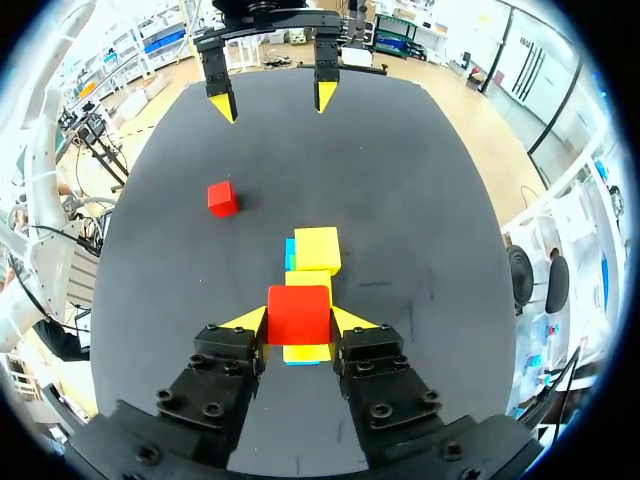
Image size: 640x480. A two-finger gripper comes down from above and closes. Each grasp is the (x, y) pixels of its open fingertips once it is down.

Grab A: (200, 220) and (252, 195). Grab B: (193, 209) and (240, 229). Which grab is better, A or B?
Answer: A

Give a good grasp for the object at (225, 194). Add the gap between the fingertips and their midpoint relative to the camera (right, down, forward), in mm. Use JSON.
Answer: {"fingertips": [[206, 208], [244, 197]], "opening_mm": 53, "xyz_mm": [-103, -38, 252]}

